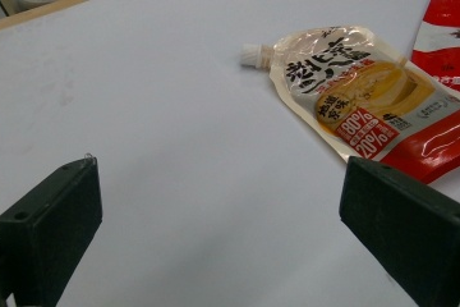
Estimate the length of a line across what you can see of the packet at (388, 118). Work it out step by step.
True size ≈ 16.1 cm
Opposite edges: (283, 39), (454, 168)
Apparent size = √((454 − 283)² + (168 − 39)²) = 214 px
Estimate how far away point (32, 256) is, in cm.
6.1
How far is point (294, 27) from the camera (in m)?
0.280
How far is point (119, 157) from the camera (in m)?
0.198
